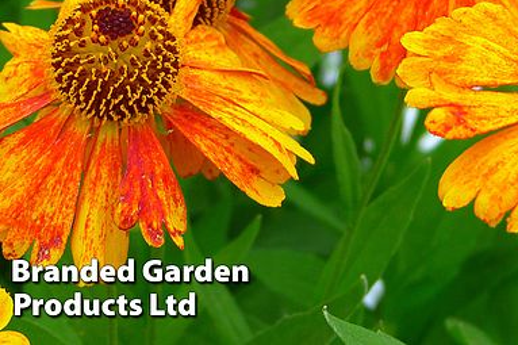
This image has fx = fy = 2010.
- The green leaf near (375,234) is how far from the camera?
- Roughly 365 mm
